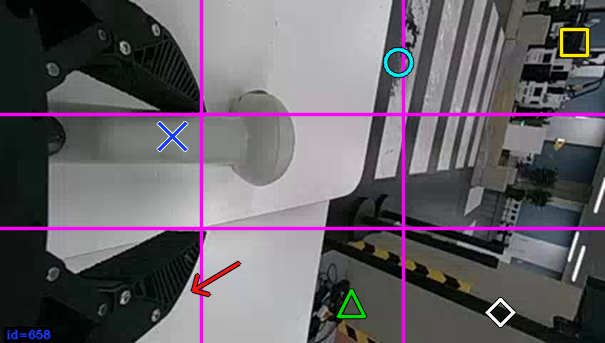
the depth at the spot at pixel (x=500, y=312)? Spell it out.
one hundred six centimetres
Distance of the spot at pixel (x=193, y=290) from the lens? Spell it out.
thirty-one centimetres
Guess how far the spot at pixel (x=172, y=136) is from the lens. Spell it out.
nineteen centimetres
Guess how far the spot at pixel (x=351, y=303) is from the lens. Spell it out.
two hundred twenty-six centimetres
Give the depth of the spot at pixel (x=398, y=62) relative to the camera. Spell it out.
two hundred twenty-two centimetres
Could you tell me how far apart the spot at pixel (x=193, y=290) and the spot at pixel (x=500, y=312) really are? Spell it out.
one hundred fourteen centimetres
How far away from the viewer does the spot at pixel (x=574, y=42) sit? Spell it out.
seven hundred thirty-one centimetres
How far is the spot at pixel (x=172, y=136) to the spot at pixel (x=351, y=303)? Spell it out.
two hundred thirty-three centimetres
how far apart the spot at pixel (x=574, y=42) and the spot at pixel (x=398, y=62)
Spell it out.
seven hundred ninety-six centimetres
